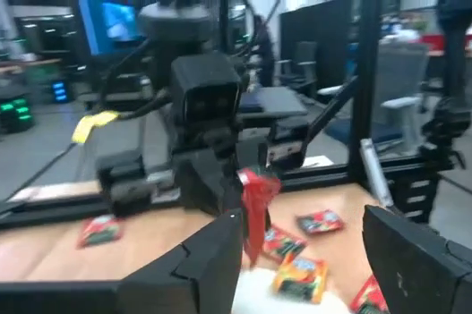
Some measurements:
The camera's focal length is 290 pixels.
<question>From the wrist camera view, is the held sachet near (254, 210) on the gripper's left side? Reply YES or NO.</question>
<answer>YES</answer>
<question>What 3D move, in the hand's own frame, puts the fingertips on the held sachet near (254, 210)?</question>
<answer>22 millimeters to the left / 34 millimeters down / 64 millimeters forward</answer>
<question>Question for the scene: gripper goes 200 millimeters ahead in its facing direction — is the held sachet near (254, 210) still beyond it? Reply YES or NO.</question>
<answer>NO</answer>
